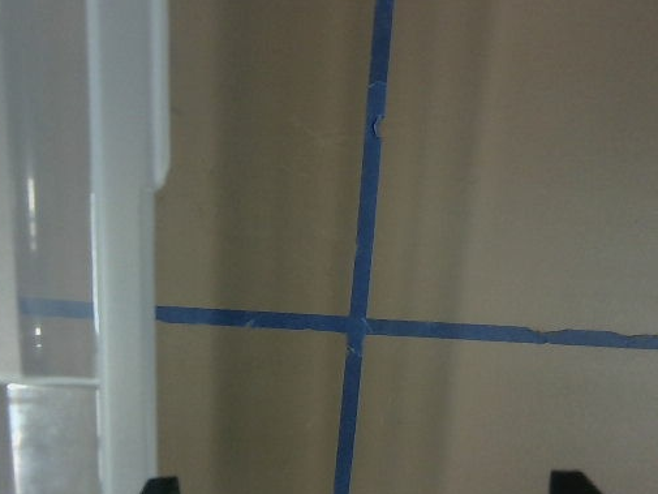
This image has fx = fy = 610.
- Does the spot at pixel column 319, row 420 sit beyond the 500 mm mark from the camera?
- no
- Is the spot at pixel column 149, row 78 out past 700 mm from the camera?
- no
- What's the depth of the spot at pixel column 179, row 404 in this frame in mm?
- approx. 356 mm
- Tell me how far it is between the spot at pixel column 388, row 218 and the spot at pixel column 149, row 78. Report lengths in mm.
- approx. 149 mm
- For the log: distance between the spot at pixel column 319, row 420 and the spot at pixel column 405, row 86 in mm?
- approx. 200 mm
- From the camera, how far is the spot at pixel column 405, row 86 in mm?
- approx. 331 mm
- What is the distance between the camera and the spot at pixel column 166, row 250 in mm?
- approx. 338 mm
